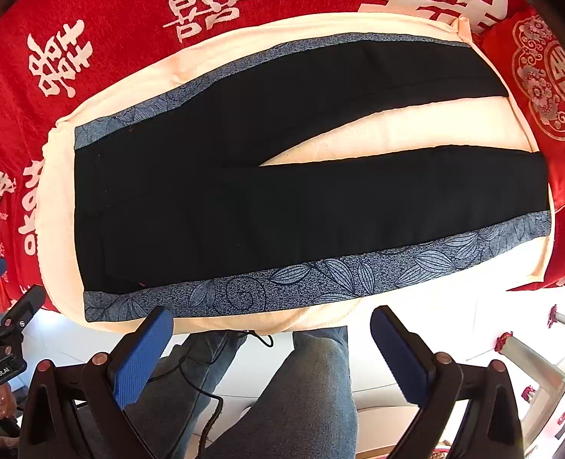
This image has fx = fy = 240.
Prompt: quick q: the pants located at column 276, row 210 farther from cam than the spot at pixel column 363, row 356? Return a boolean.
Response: false

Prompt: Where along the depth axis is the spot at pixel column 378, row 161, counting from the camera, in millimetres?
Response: Along the camera's viewing axis, the spot at pixel column 378, row 161 is 243 millimetres out.

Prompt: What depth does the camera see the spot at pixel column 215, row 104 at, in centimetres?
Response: The camera is separated from the spot at pixel column 215, row 104 by 29.2 centimetres.

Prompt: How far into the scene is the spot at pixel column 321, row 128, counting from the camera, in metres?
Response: The spot at pixel column 321, row 128 lies at roughly 0.261 metres from the camera.

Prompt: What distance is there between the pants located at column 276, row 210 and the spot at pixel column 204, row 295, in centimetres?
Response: The straight-line distance between the pants located at column 276, row 210 and the spot at pixel column 204, row 295 is 14.3 centimetres.

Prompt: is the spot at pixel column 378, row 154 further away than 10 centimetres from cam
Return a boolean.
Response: true

